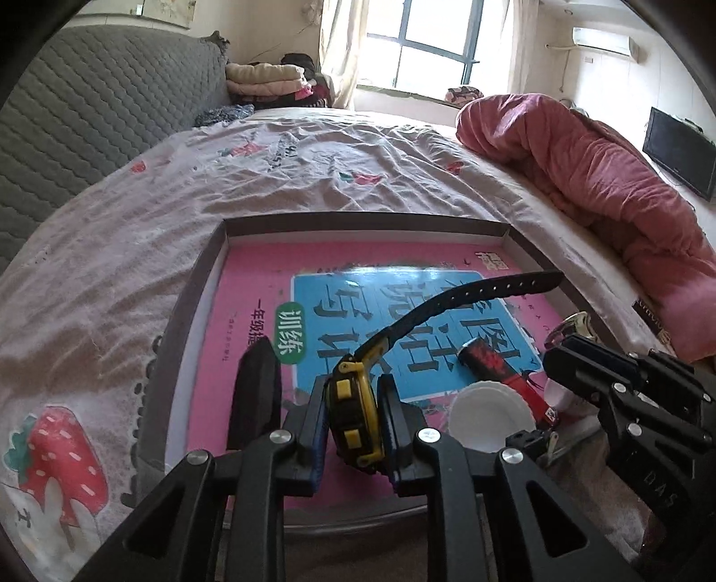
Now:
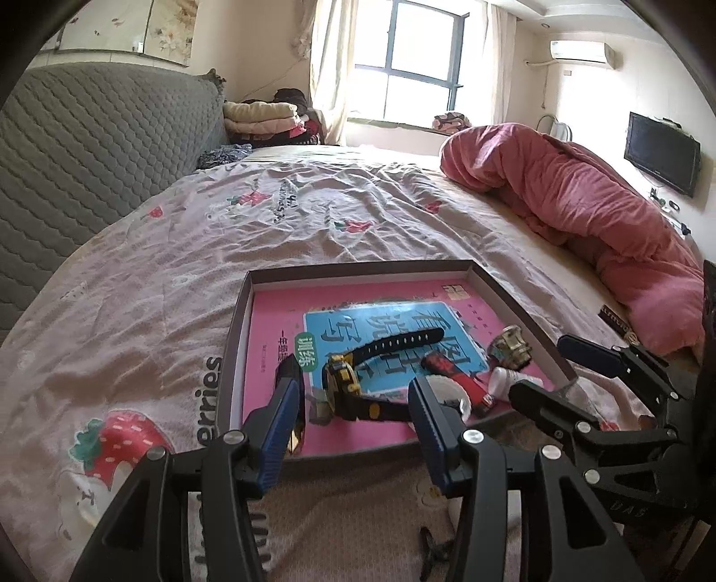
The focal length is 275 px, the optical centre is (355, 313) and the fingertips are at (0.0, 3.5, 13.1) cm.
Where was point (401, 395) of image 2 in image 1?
[431, 407]
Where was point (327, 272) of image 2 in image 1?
[327, 223]
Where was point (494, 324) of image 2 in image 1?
[541, 306]
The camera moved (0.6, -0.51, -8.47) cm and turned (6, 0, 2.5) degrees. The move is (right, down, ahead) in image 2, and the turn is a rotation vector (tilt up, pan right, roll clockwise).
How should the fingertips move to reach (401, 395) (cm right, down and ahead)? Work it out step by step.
In image 1: (431, 407)
Lens distortion: small
Without the rotation = (431, 407) rotated by (-6, 0, -2.5) degrees = (439, 437)
Parallax in y = 437 − 395 = 42 px
Pixels from centre = 437 − 313 = 124 px
Depth = (focal length × move down − pixels from centre × move ahead) ÷ parallax = (275 × (-0.51) − 124 × (-8.47)) ÷ 42 = (-140.25 − (-1050.28)) ÷ 42 = 910.03 ÷ 42 = 21.7 cm
Right of the camera ≈ 3.7 cm
Down from the camera ≈ 6.7 cm
Offset = (right, down, depth) − fingertips = (3.7, 6.7, 21.7) − (0.0, 3.5, 13.1) = (3.7, 3.2, 8.6) cm
Between the fingers? no
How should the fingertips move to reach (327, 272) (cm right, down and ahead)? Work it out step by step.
In image 1: (327, 223)
Lens distortion: too large to triangulate
Depth ≈ 32.8 cm
Right of the camera = (x − centre x) × depth ÷ focal length = (327 − 355) × 32.8 ÷ 275 = -3.3 cm
Down from the camera = (y − centre y) × depth ÷ focal length = (272 − 313) × 32.8 ÷ 275 = -4.9 cm
Offset = (right, down, depth) − fingertips = (-3.3, -4.9, 32.8) − (0.0, 3.5, 13.1) = (-3.3, -8.4, 19.7) cm
Between the fingers? no
